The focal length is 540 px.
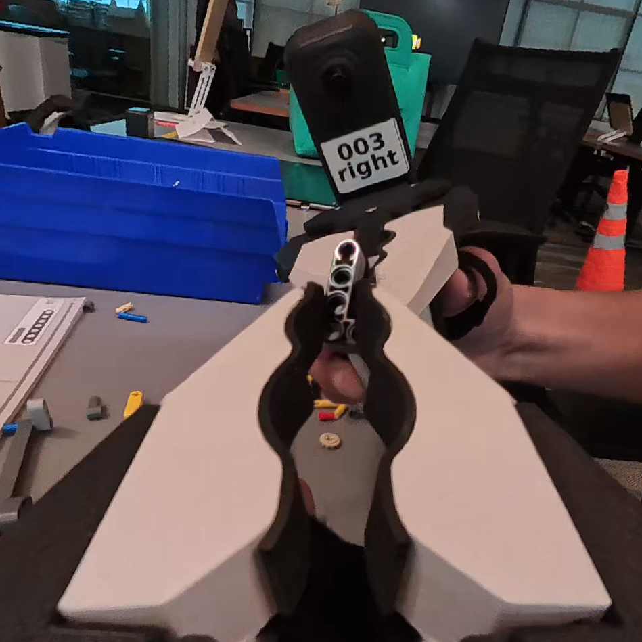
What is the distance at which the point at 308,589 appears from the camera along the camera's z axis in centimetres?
22.5

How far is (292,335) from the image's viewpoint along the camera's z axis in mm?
115

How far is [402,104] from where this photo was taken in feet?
4.290

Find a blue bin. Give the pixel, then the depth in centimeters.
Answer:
(104, 206), 46.3 centimeters

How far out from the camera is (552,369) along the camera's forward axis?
337 millimetres

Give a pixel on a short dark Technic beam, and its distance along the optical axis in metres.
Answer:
[343, 280], 0.146 metres

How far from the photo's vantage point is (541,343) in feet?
1.069

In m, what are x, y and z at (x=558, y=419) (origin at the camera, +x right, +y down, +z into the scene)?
(0.172, 0.073, 0.379)

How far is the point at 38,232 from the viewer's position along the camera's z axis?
474mm

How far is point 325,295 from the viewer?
140 millimetres

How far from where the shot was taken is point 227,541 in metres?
0.071

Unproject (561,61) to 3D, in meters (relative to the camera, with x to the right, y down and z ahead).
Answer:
(0.531, -0.559, 1.210)
